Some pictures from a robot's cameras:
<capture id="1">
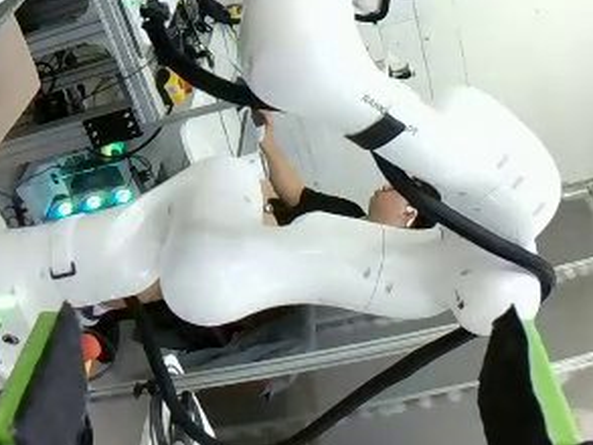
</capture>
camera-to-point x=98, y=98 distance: 213 cm.
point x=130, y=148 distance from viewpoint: 209 cm.
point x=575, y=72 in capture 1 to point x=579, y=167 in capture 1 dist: 60 cm.
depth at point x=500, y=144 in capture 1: 63 cm.
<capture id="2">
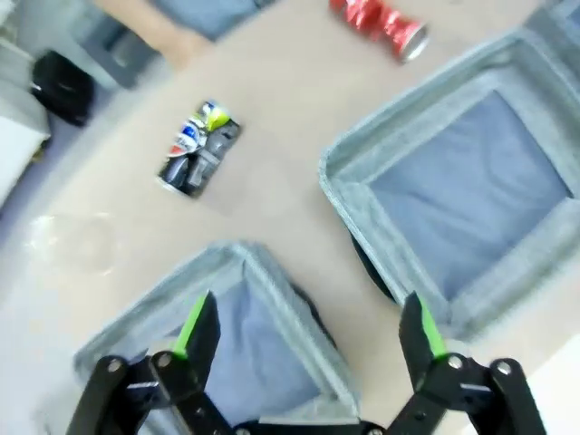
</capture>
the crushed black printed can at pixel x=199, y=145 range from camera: 35 cm.
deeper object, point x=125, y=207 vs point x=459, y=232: Point x=125, y=207.
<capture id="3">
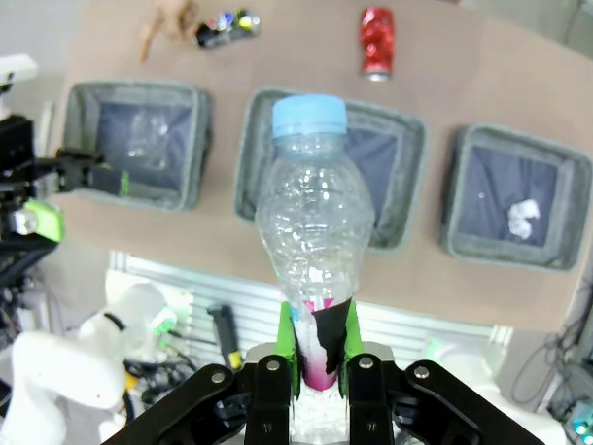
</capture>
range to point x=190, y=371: 84 cm.
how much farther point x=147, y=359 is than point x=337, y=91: 22 cm.
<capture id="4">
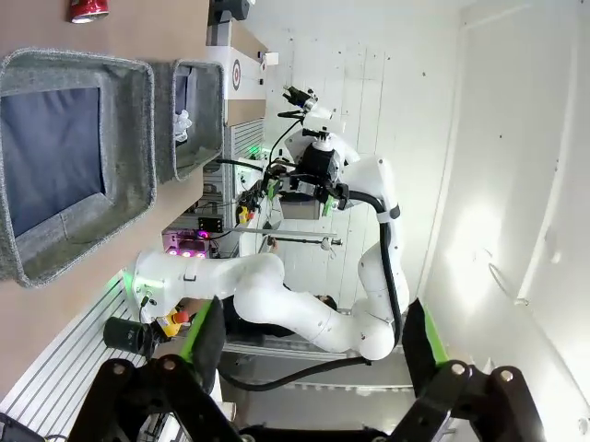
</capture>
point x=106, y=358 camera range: 68 cm.
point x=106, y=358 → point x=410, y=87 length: 331 cm.
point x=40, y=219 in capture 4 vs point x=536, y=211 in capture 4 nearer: Point x=40, y=219 in capture 4.
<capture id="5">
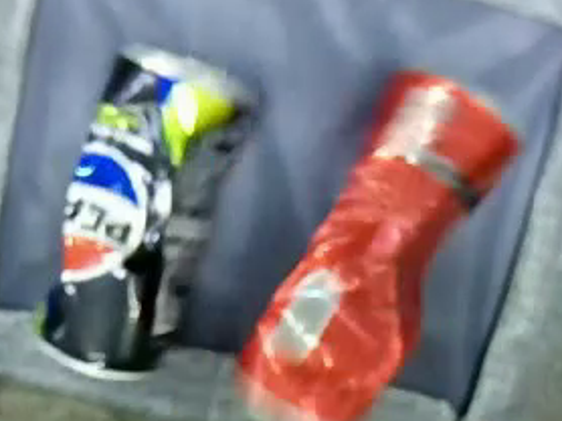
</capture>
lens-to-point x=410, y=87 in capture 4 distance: 303 cm.
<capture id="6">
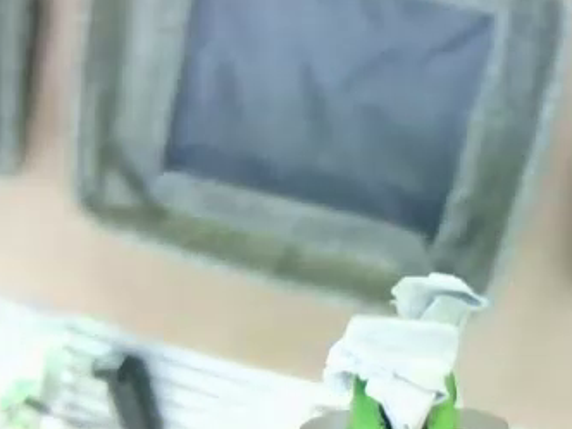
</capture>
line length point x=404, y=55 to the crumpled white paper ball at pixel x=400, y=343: 29 cm.
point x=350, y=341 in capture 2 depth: 34 cm.
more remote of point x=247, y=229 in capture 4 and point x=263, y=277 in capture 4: Point x=247, y=229 in capture 4.
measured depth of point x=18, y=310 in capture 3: 177 cm.
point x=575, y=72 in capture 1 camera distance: 357 cm.
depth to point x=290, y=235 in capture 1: 80 cm.
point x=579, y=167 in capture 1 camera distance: 392 cm.
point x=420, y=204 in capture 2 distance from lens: 33 cm.
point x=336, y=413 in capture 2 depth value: 29 cm.
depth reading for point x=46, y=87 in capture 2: 122 cm.
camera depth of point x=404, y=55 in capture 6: 40 cm.
